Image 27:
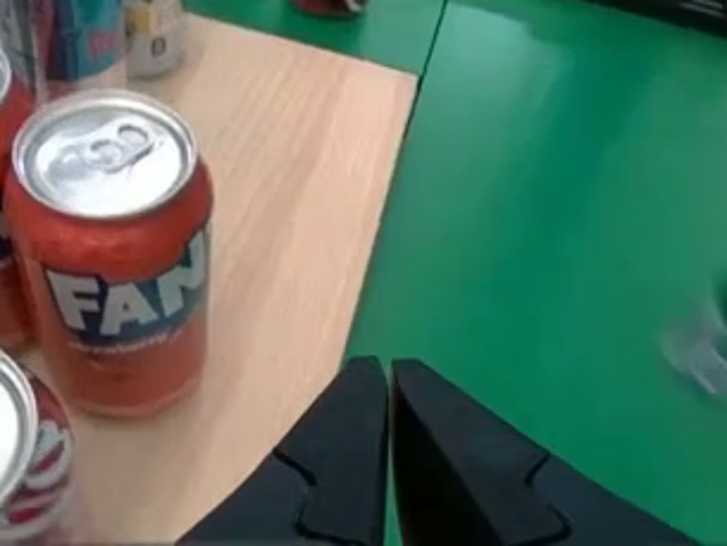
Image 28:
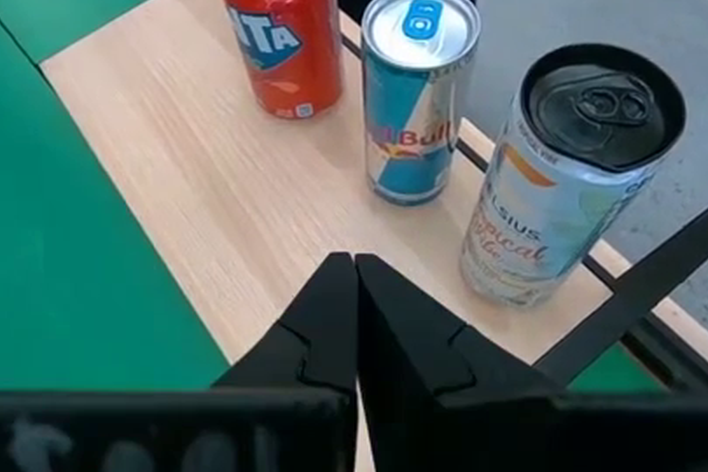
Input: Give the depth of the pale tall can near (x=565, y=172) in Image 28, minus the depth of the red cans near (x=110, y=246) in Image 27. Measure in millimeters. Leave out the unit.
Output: -31
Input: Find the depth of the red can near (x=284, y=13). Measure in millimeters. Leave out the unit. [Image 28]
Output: 309
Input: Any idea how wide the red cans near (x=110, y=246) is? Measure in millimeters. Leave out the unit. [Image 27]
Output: 58
